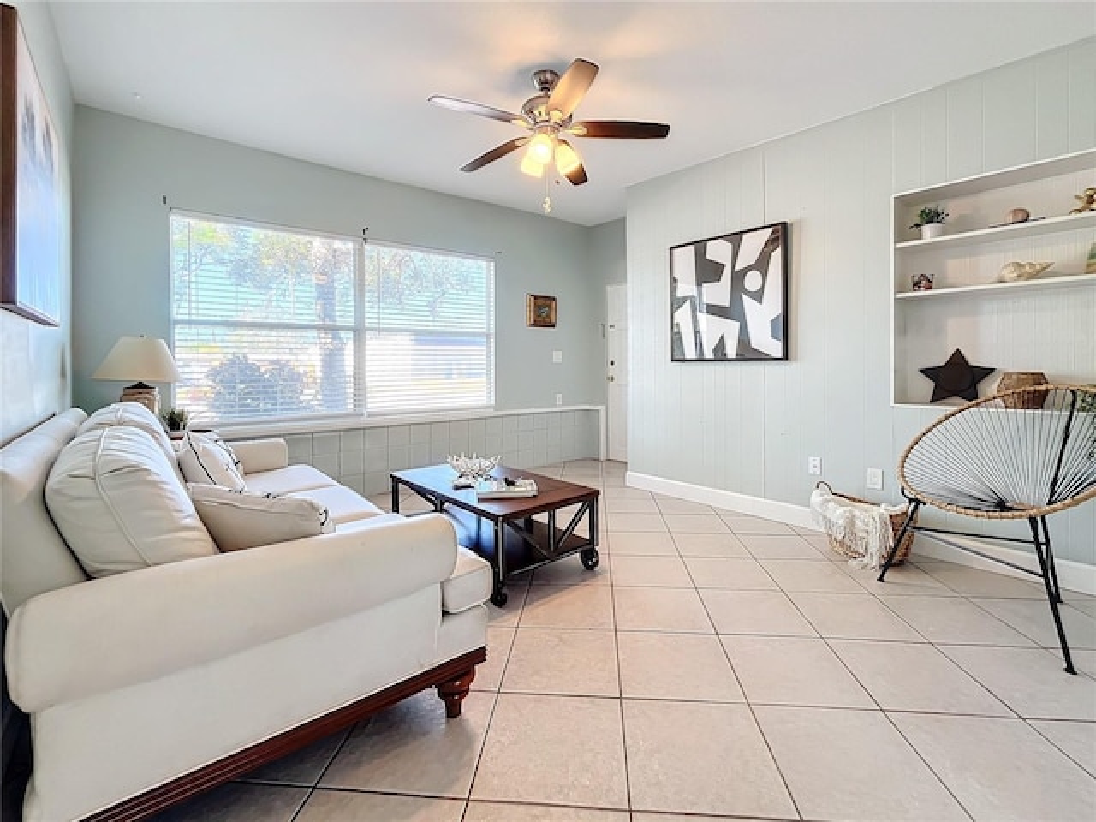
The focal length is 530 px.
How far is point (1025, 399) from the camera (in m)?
2.496
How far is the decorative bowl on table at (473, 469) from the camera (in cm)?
288.7
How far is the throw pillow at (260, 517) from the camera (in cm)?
134.2
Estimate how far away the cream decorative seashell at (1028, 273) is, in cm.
251.8
